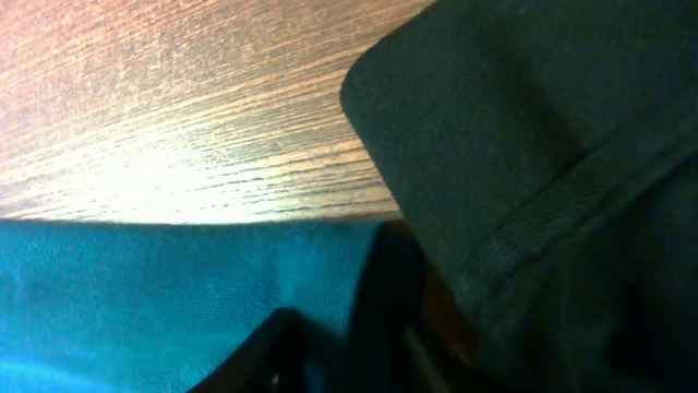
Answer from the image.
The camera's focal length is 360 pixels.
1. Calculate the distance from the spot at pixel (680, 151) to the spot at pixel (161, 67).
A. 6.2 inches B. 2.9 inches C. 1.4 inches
A. 6.2 inches
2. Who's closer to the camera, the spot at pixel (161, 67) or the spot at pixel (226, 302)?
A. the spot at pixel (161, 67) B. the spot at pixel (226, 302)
B. the spot at pixel (226, 302)
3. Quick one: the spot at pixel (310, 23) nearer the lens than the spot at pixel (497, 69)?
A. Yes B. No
B. No
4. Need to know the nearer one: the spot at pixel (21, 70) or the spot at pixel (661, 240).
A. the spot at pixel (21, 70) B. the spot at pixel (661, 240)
B. the spot at pixel (661, 240)
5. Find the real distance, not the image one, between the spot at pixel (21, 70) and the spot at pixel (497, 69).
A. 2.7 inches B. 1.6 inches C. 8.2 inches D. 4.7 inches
C. 8.2 inches
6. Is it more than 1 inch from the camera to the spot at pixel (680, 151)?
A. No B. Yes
B. Yes
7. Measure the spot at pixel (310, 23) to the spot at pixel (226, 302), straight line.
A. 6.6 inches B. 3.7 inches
B. 3.7 inches
